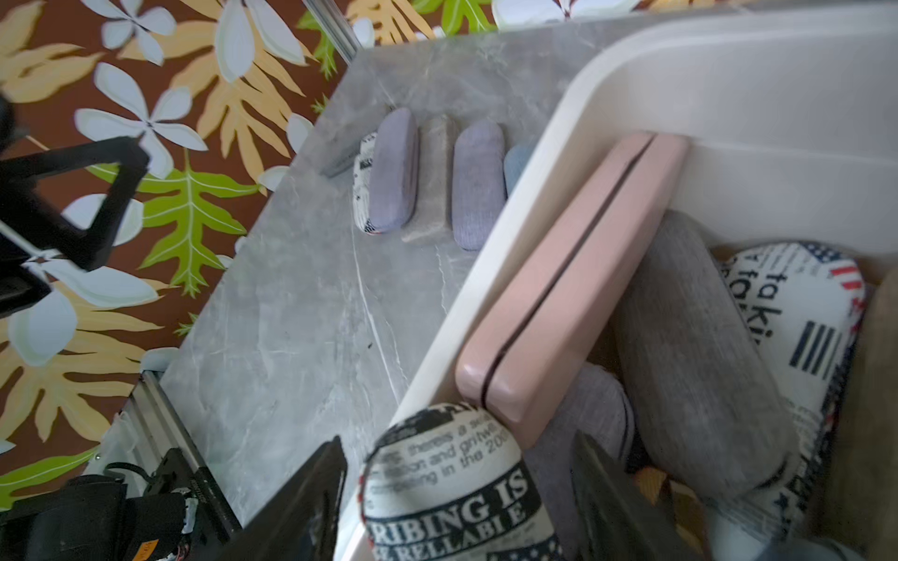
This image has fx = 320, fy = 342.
Before approaching the pink case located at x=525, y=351, the arm must first move 0.028 metres right and 0.014 metres up.
In the pointing direction, the distance still to close between the jaws and the pink case is 0.030 metres.
